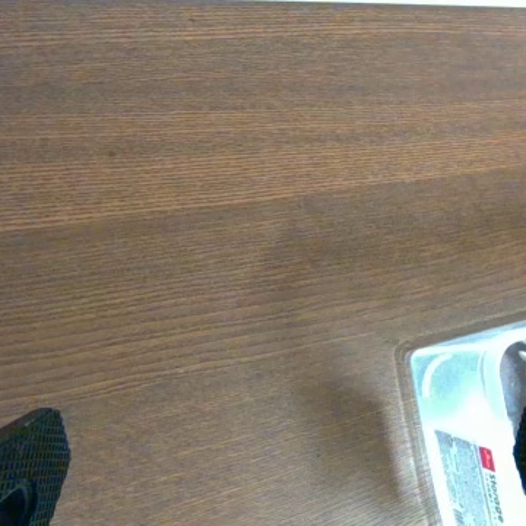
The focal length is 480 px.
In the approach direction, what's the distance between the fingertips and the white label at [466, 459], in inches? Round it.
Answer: 5
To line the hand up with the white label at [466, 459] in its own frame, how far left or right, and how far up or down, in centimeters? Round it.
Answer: 10 to the right, 15 down
